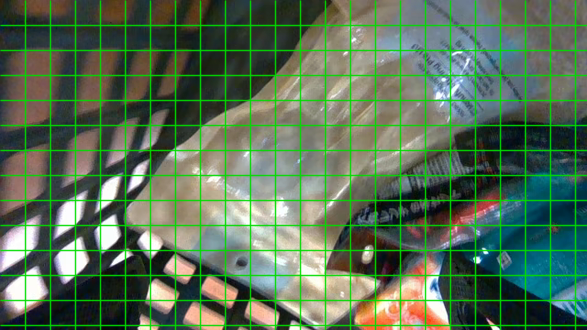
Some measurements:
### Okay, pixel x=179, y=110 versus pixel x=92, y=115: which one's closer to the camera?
Pixel x=92, y=115.

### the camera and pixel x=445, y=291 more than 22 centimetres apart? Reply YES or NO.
NO.

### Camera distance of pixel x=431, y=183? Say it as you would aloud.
Fifteen centimetres.

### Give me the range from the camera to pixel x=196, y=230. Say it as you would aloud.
Nineteen centimetres.

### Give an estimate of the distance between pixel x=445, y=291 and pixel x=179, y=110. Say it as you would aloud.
Sixteen centimetres.

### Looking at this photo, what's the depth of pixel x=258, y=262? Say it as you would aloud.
Twenty centimetres.

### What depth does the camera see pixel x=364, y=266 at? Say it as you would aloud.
Eighteen centimetres.

